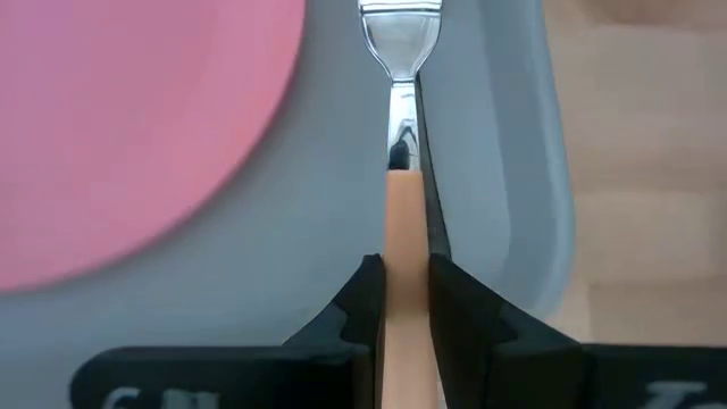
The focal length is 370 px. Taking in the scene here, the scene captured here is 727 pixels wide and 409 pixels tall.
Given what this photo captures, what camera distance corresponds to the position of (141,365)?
3.5 centimetres

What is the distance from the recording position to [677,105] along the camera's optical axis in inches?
7.94

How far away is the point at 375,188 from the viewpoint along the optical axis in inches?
6.78

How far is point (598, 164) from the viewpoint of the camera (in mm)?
192

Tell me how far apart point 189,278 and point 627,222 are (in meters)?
0.219

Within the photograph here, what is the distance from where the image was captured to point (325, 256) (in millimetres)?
168

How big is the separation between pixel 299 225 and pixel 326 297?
0.114 feet

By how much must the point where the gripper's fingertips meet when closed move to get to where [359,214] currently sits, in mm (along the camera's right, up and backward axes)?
(-13, 16, -61)

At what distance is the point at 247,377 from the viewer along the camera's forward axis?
0.116 feet

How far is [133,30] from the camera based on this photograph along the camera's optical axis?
0.520 ft

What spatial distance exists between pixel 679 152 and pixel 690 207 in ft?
0.100

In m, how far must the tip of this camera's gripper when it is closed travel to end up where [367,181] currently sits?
0.071

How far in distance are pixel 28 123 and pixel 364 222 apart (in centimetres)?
14.6

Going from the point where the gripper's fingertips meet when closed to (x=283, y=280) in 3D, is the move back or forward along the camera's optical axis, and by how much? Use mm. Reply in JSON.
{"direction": "forward", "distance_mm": 56}

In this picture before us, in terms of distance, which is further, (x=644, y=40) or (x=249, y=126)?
(x=644, y=40)

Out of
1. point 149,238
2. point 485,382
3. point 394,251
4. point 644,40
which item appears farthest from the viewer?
point 644,40

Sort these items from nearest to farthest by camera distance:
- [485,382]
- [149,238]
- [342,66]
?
[485,382] → [149,238] → [342,66]

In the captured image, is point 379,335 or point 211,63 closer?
point 379,335

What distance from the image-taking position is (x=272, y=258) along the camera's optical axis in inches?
6.50

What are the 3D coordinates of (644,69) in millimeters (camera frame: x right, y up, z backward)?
(153, 76, -200)

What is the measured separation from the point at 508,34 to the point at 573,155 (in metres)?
0.070

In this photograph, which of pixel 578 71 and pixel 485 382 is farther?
pixel 578 71

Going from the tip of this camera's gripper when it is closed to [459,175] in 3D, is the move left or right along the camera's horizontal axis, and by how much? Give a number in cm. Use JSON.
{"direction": "right", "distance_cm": 3.5}

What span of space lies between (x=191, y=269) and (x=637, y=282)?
22.2cm

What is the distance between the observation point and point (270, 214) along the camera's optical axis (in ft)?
0.545

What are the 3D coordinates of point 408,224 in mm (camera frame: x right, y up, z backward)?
(11, -4, -101)

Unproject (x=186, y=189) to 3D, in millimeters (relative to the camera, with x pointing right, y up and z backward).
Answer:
(-74, 8, -151)
